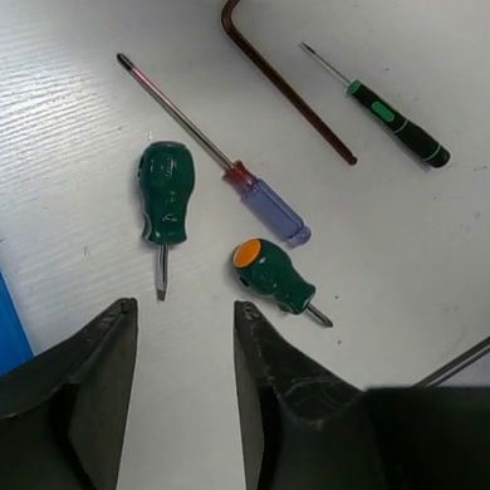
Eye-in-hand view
Suppose the gripper grabbed at its current spot and missed the thin black-green screwdriver at (413,137); from the camera's view, was the thin black-green screwdriver at (413,137) to the right or left of the miss?

Right

Which side of the blue-handled screwdriver at (259,197), left or right, should a spoon go if it must sit between the blue-handled screwdriver at (259,197) and the green screwdriver at (167,163) in the picture?

Left

Placing cropped thumbnails of the thin black-green screwdriver at (413,137) and the green screwdriver at (167,163) side by side in their original left-to-right order, which would be at the left end, the green screwdriver at (167,163) or the thin black-green screwdriver at (413,137)?

The green screwdriver

